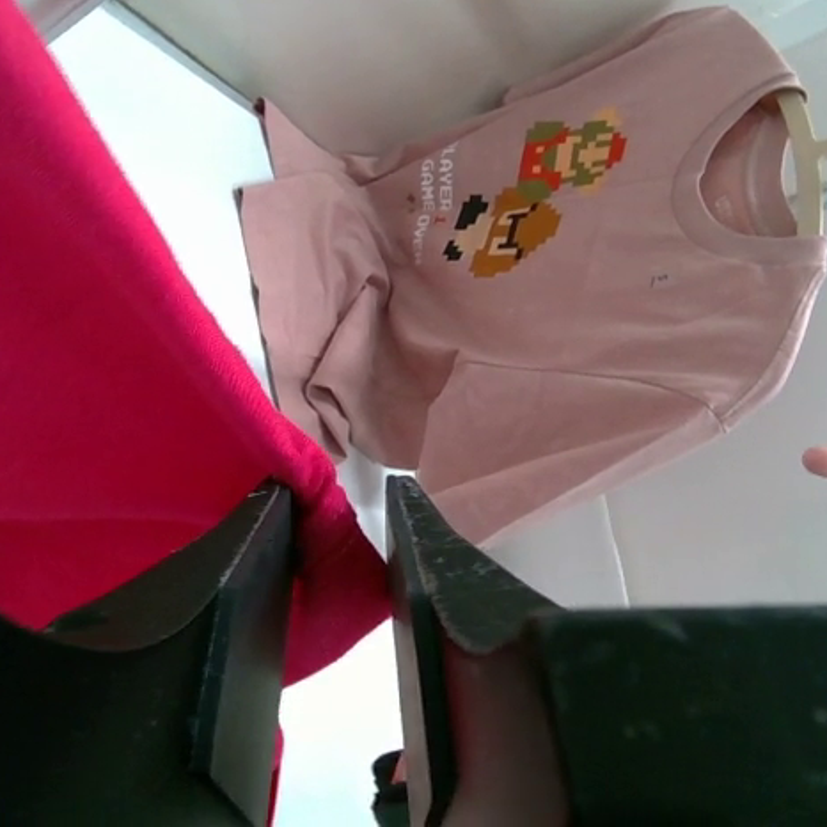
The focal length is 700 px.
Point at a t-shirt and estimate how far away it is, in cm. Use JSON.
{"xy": [524, 304], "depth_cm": 60.1}
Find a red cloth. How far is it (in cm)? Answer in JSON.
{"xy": [31, 417], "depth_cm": 16.7}
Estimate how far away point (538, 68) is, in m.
0.678
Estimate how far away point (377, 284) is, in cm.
67.8
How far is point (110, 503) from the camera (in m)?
0.170
